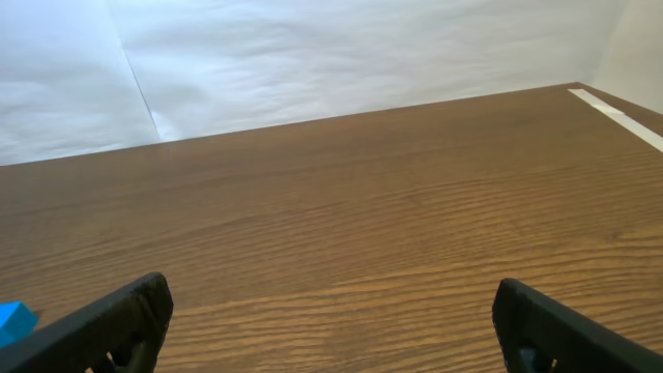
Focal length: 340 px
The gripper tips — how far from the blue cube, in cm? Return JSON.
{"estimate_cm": 33.6}

